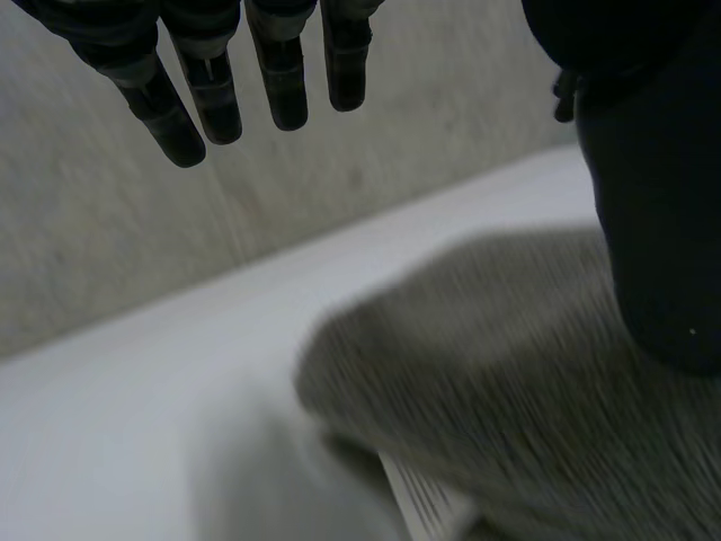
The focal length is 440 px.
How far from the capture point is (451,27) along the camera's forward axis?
73.3 centimetres

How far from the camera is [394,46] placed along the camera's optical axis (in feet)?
2.278

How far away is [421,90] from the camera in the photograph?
2.389 ft

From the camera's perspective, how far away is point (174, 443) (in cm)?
32.9

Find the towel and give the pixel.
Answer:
(496,361)

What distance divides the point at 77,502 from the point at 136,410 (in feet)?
0.310

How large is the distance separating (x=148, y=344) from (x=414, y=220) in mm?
424

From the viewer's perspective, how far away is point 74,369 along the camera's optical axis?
50.5cm

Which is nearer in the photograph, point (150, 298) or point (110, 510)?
point (110, 510)

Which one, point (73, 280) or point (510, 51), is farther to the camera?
point (510, 51)

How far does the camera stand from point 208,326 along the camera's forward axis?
0.514m

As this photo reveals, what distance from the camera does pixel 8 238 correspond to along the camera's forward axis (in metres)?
0.517

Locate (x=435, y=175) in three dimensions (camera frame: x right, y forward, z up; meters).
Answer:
(0.128, 0.765, 0.171)

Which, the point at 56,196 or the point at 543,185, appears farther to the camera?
the point at 543,185

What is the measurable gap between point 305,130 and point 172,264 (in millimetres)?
271

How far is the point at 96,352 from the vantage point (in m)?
0.535

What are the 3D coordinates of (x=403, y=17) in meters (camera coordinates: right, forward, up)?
(0.067, 0.693, 0.406)

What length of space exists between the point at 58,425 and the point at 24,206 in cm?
28.0
